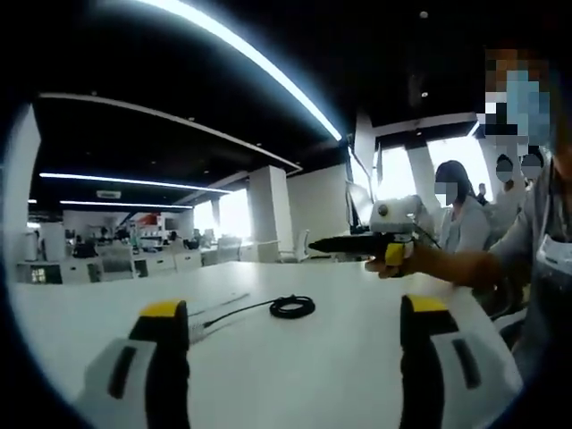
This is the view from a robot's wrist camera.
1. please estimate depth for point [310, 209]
about 5.36 m
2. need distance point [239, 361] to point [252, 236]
about 5.02 m
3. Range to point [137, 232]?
about 4.41 m
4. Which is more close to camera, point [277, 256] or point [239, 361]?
point [239, 361]
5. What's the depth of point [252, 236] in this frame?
about 5.11 m
